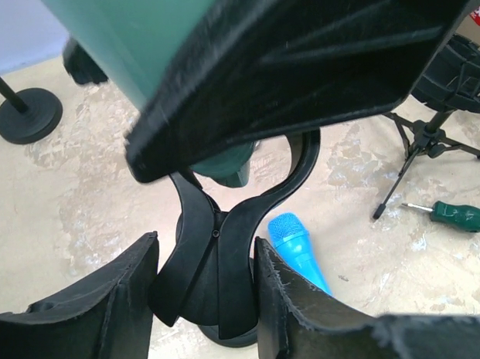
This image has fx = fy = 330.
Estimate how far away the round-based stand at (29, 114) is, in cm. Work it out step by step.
Real span ≈ 10.7 cm
Endpoints: (1, 135), (56, 96)
Apparent span = √((56 - 1)² + (135 - 96)²) = 67 px
Depth = focal length · real span / apparent span = 330 · 10.7 / 67 = 52.7 cm
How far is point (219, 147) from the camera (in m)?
0.092
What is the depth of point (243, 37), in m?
0.068
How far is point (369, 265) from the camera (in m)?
0.421
